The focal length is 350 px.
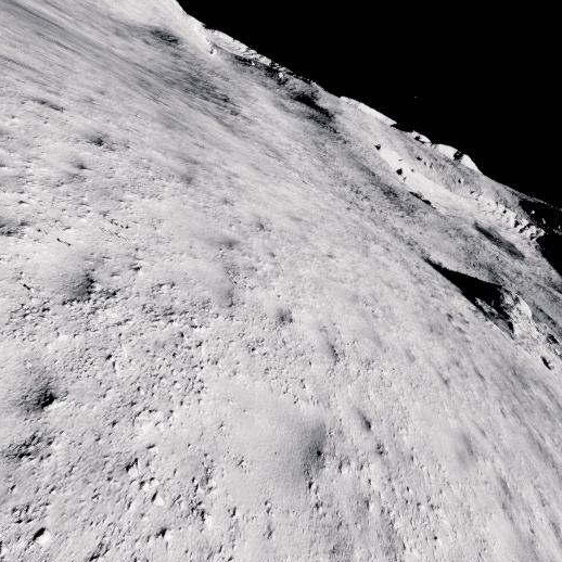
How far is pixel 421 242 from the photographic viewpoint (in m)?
45.1

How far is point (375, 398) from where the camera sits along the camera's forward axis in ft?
19.5

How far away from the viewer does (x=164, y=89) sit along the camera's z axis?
19212 mm

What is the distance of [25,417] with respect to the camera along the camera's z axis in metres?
2.39

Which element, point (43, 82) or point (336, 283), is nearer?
point (43, 82)

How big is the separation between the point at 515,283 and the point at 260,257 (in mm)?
58143

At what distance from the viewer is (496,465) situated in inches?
273

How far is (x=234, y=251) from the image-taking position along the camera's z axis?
268 inches

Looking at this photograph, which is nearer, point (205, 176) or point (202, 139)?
point (205, 176)

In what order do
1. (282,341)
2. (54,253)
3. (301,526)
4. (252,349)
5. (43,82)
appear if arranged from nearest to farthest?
(301,526) < (54,253) < (252,349) < (282,341) < (43,82)

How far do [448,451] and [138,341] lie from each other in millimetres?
5481

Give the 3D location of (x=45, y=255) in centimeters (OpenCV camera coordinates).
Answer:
(-256, -28, 358)

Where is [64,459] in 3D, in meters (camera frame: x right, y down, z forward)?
(-1.52, 1.24, 2.37)

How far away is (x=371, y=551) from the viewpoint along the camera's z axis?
3.54 m

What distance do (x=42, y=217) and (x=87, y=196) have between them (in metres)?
1.02

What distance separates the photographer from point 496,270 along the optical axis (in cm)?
5553

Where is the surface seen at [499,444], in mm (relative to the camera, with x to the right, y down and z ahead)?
(4646, 3476, 7894)

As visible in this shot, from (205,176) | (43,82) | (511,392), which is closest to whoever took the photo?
(43,82)

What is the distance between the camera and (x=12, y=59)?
6.86 metres

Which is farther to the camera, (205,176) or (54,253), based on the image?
(205,176)

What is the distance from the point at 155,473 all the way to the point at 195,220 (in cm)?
487

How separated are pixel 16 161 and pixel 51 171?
0.43 meters

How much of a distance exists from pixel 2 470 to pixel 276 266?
5921 millimetres
